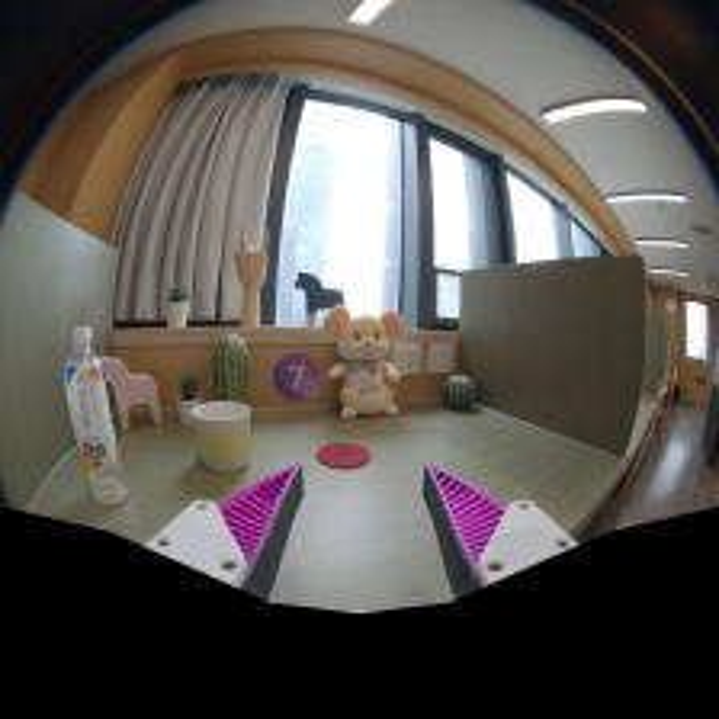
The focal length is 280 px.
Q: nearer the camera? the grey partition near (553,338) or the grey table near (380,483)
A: the grey table
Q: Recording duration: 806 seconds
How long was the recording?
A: 806 seconds.
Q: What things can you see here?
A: A bottle, a cup, a plush mouse, cactus-like plants, a red disc, pink and black animal figures, a hand model, curtains and windows.
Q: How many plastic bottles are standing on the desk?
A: Just one.
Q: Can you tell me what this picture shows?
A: It's a wide-angle view from a two-fingered gripper over a partitioned desk by a window, with ornaments and everyday items set out on it.
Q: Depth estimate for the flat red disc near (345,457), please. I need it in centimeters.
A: 43.7 cm
